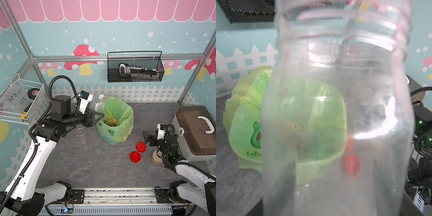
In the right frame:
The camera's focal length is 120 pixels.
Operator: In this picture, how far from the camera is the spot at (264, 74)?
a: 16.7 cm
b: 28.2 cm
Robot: b
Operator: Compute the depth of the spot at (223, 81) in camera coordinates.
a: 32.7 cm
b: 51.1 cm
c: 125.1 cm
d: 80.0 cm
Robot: b
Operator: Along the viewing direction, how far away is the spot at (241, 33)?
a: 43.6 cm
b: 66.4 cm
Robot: a
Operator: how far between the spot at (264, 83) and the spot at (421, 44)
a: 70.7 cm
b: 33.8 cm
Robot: a
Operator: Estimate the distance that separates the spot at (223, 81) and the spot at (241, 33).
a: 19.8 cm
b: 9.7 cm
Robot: a
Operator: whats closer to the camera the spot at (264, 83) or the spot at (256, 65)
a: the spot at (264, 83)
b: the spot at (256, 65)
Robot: a
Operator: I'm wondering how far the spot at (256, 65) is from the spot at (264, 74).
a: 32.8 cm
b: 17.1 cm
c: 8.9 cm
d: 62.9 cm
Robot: a
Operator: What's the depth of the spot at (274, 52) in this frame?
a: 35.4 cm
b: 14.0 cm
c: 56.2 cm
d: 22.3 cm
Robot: c
